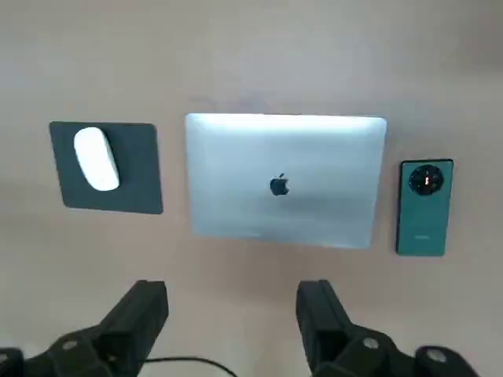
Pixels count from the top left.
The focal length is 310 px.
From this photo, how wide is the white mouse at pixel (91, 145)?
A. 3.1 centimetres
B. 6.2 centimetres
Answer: B
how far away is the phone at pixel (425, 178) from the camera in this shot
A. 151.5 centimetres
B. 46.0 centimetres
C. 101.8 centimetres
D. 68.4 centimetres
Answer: B
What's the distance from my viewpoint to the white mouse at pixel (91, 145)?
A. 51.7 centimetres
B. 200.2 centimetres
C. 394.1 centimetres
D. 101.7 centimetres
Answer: A
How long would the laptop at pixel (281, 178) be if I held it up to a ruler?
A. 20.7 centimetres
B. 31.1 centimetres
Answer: B
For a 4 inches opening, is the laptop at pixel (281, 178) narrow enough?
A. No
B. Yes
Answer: A
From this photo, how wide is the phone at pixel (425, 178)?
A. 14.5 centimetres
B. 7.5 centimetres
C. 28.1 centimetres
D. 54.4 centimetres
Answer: B
